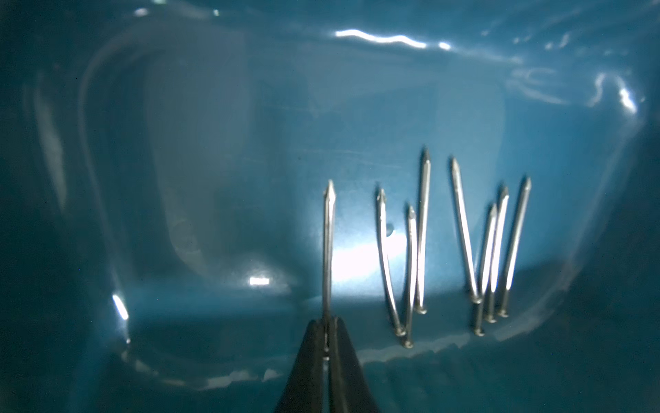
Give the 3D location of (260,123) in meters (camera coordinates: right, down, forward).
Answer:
(-0.020, -0.023, 0.073)

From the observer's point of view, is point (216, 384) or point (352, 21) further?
point (216, 384)

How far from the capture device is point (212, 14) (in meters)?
0.063

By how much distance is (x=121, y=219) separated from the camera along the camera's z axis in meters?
0.072

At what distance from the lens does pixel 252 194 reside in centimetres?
8.0

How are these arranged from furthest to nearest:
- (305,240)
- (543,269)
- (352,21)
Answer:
1. (543,269)
2. (305,240)
3. (352,21)

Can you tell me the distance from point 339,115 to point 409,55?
0.030 metres

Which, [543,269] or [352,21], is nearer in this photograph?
[352,21]

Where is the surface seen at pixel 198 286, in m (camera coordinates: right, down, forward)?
(-0.048, 0.030, 0.087)

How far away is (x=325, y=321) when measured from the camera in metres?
0.098

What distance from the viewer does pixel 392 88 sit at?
0.079 metres

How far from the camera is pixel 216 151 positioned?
0.073 metres

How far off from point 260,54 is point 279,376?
4.82 inches

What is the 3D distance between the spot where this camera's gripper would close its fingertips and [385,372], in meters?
0.047

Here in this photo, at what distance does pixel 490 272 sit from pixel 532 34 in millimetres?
97

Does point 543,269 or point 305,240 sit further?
point 543,269

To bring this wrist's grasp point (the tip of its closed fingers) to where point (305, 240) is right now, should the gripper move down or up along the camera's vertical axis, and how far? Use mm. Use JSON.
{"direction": "up", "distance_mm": 36}

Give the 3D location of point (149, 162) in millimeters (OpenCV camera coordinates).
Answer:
(-53, -11, 70)

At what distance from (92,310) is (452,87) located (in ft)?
0.469

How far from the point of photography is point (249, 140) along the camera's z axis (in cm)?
7.4

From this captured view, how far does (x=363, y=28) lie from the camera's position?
0.071 m

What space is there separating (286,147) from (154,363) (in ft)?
0.316

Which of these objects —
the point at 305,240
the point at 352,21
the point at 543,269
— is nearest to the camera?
the point at 352,21

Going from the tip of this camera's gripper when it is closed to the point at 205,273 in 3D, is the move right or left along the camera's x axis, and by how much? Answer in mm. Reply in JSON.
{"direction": "left", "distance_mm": 45}

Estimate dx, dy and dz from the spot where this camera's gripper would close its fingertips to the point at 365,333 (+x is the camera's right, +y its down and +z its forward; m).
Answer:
(0.020, 0.010, 0.017)

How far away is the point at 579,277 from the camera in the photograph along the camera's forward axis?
11.9 centimetres
